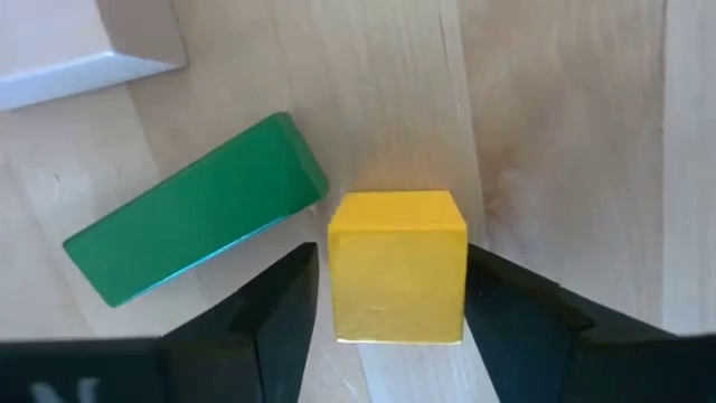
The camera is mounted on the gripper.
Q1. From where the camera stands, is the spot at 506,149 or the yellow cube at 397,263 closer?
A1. the yellow cube at 397,263

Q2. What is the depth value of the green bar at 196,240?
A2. 98 millimetres

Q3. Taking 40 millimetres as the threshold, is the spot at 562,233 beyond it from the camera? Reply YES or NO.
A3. YES

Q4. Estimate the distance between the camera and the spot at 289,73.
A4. 100 millimetres

